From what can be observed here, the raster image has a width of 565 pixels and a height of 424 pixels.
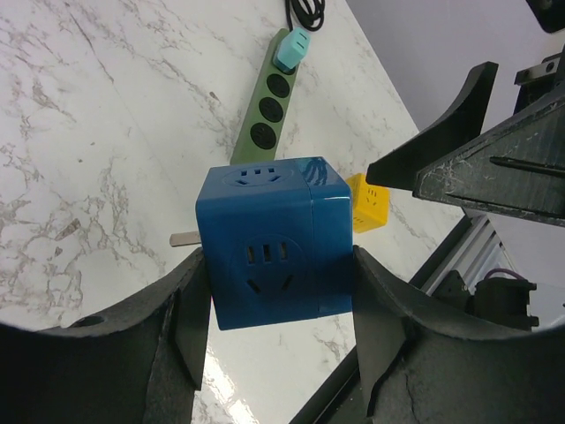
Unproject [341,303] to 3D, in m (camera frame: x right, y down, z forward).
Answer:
(0.022, 0.037, 0.143)

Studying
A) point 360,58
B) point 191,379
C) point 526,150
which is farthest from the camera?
point 360,58

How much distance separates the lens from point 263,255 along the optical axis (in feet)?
0.43

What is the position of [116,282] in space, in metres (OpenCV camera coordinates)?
(-0.165, 0.067, 0.332)

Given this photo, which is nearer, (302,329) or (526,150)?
(526,150)

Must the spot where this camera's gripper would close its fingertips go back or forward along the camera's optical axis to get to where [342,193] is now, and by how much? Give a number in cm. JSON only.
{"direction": "back", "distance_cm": 2.1}

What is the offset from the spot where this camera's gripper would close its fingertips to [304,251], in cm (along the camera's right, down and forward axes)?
(0.8, -0.4, -1.7)

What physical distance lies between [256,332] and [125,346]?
1.160ft

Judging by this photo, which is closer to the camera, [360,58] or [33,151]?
[33,151]

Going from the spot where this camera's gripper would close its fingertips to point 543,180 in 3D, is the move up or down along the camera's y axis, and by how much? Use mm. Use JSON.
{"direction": "up", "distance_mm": 34}

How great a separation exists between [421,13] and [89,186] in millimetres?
674

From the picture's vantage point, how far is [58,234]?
1.037 ft

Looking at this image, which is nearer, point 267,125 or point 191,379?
point 191,379

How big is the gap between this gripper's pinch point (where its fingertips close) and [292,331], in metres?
0.30

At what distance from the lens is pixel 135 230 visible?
35.4 centimetres

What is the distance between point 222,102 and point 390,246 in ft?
1.11

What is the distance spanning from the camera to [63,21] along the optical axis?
37.1 centimetres

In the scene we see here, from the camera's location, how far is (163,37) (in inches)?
17.10

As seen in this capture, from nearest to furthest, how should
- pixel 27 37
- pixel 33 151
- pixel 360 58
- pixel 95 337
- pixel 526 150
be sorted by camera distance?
pixel 95 337, pixel 526 150, pixel 33 151, pixel 27 37, pixel 360 58

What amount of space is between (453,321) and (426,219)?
0.60 metres

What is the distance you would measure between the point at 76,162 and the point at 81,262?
10.0 cm

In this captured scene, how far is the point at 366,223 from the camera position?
19.12 inches

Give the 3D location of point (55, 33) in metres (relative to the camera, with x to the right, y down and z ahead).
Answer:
(-0.247, -0.191, 0.363)

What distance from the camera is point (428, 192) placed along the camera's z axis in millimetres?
162

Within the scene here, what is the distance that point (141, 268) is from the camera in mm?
347

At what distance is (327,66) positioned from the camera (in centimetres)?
59.8

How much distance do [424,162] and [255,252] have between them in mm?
172
